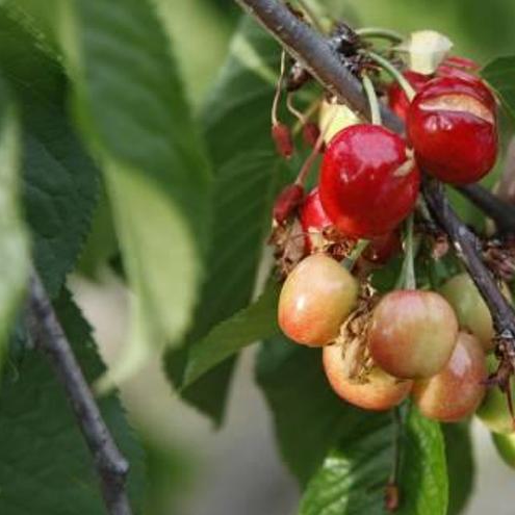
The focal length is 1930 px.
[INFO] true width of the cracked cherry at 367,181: 2.4 cm
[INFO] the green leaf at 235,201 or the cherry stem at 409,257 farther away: the green leaf
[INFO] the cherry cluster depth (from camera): 44.3 cm
